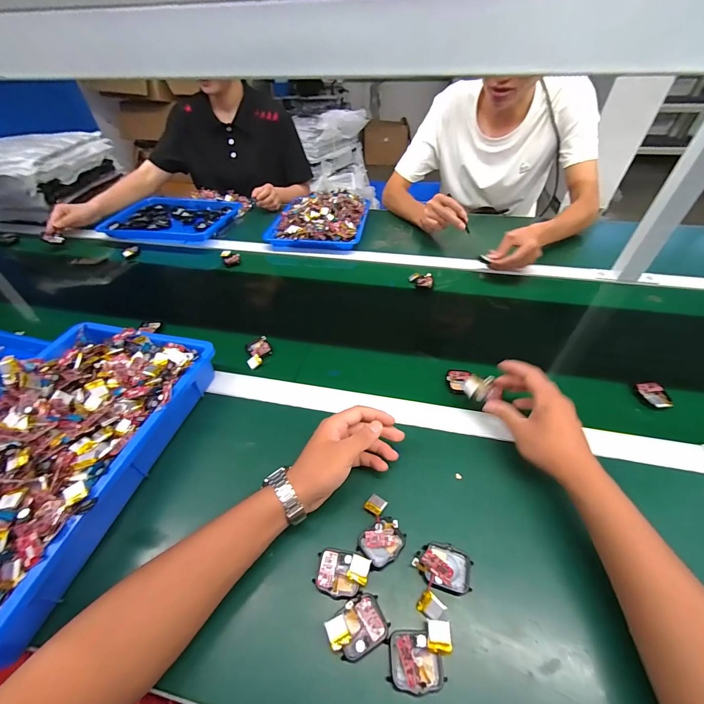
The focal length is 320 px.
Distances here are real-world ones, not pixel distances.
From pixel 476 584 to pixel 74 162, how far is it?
4.216 feet

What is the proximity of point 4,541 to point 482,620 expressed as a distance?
43.3cm

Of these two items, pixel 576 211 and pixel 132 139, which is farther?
pixel 132 139

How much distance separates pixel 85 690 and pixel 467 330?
3.517 feet

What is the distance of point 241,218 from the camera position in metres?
0.917

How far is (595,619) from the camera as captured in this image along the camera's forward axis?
27.9cm

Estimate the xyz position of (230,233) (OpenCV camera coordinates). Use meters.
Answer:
(-0.330, -0.323, 0.865)

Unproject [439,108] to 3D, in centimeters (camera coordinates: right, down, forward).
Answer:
(23.6, -65.2, 85.3)

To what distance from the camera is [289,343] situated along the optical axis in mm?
556

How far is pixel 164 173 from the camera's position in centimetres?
102.4

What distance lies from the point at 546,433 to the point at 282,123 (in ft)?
3.627

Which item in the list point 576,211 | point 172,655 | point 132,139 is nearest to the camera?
point 172,655

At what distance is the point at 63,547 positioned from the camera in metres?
0.289

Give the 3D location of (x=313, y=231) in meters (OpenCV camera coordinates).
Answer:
(-0.092, -0.293, 0.772)

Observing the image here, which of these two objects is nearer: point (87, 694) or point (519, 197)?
point (87, 694)

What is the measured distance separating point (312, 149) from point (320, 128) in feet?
0.300

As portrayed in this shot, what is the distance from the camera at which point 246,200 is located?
3.205 ft

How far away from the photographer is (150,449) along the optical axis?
0.381m

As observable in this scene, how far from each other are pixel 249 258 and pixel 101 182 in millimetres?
616

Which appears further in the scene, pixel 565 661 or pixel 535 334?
pixel 535 334

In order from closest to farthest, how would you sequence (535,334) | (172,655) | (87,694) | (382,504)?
(87,694) → (172,655) → (382,504) → (535,334)

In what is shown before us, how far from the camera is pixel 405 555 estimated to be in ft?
1.073

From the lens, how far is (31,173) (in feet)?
2.536
